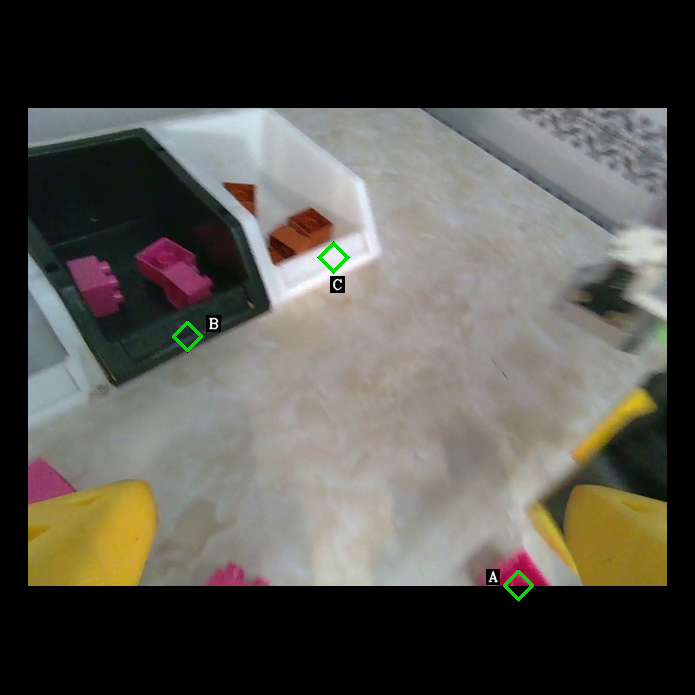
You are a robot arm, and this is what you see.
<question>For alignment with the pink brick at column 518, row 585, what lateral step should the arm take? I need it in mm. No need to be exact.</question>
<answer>right 95 millimetres</answer>
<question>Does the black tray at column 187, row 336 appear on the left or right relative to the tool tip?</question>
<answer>left</answer>
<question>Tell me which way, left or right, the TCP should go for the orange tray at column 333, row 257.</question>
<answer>left</answer>
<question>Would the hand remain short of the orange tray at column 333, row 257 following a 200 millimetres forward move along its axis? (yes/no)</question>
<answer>yes</answer>
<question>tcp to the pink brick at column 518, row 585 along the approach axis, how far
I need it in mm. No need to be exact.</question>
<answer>90 millimetres</answer>
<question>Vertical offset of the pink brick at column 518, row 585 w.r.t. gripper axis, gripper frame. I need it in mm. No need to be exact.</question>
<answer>down 158 millimetres</answer>
